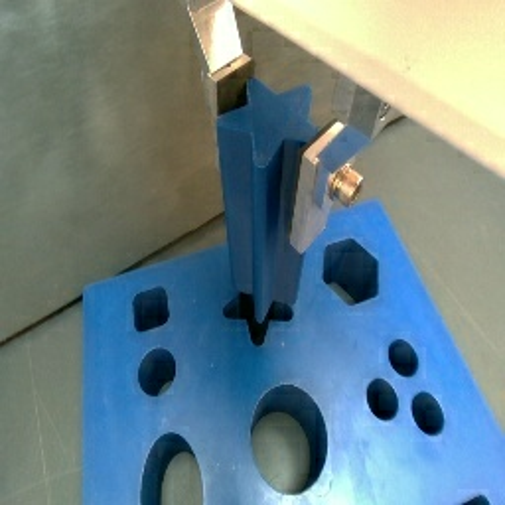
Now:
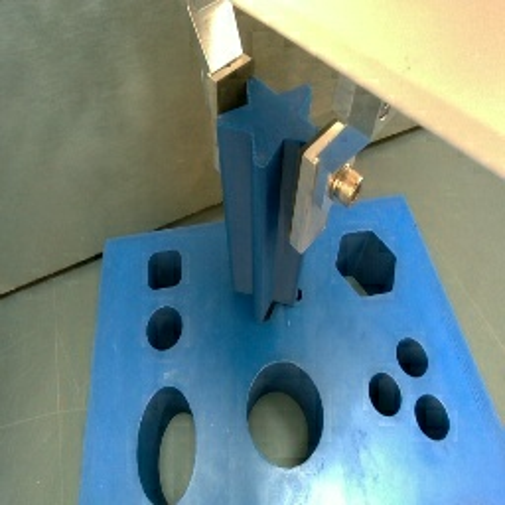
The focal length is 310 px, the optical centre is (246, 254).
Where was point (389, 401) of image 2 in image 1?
[387, 405]
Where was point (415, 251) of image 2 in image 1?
[394, 252]
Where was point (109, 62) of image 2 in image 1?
[71, 97]
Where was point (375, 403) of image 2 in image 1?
[375, 410]
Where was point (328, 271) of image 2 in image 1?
[315, 285]
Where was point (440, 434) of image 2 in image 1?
[437, 429]
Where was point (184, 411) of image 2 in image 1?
[183, 451]
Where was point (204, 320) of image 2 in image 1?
[197, 356]
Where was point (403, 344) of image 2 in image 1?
[394, 345]
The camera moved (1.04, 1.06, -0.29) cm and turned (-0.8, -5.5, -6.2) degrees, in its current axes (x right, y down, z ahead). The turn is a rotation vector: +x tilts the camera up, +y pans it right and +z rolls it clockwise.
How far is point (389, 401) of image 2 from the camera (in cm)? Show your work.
Same point in image 1: (387, 405)
Lens distortion: small, but non-square pixels can throw off triangulation
Depth by eye: about 18.7 cm
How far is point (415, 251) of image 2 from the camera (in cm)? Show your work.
Same point in image 1: (394, 252)
Lens distortion: small
Without the rotation = (394, 252) rotated by (0.8, 5.5, 6.2) degrees = (432, 266)
Shift in x = 432 - 415 = 17 px
Pixels from centre = 432 - 246 = 186 px
Depth = (focal length * move right - pixels from centre * move ahead) / shift = (310 * 1.04 - 186 * (-0.29)) / 17 = (322.4 - (-53.94)) / 17 = 376.34 / 17 = 22.1 cm
